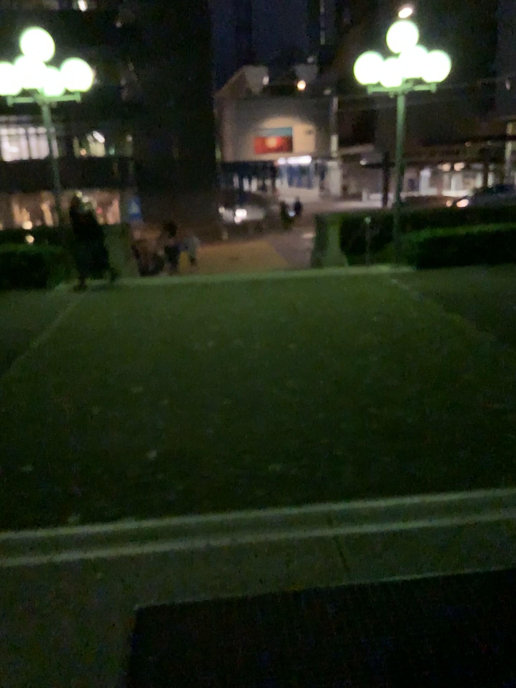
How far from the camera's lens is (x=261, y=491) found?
357 centimetres

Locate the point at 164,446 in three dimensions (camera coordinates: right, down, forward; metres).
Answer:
(-0.68, 0.80, 4.25)

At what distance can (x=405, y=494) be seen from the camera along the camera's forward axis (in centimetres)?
341

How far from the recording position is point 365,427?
14.5ft

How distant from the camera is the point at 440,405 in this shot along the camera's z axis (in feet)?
15.5

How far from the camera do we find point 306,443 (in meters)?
4.20

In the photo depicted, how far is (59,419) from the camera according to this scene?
4.72 metres

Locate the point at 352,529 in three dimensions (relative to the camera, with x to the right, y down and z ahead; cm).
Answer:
(41, 83, 251)

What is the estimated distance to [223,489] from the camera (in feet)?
11.9

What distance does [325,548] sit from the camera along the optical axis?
238 cm

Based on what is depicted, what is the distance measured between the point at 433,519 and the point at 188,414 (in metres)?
2.59

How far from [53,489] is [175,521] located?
1.36 metres

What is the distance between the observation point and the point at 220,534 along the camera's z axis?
2496 millimetres

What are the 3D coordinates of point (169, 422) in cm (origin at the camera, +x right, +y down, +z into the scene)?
(-70, 68, 465)
